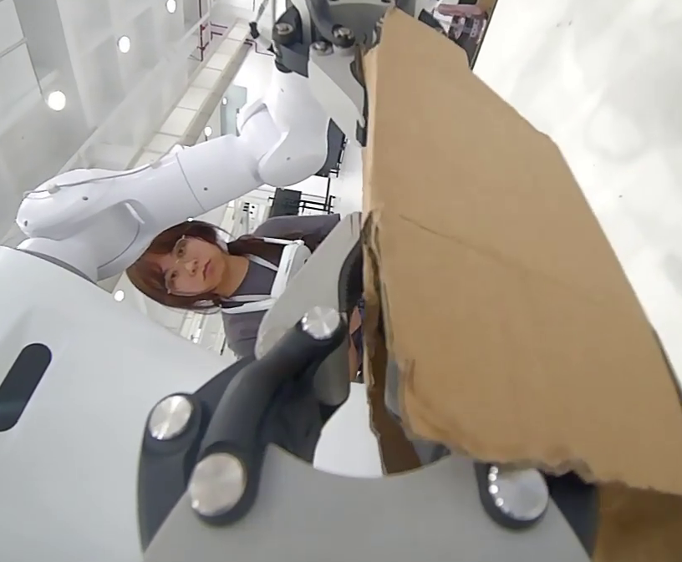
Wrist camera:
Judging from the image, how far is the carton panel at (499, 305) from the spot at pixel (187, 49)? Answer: Straight line: 7.297m.
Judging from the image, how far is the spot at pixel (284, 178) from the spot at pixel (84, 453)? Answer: Straight line: 0.351m.
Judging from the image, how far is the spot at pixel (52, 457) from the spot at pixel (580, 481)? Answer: Straight line: 0.396m.
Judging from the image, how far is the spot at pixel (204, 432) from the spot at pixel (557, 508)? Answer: Straight line: 0.058m.
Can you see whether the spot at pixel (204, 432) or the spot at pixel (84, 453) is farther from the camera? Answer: The spot at pixel (84, 453) is more distant.
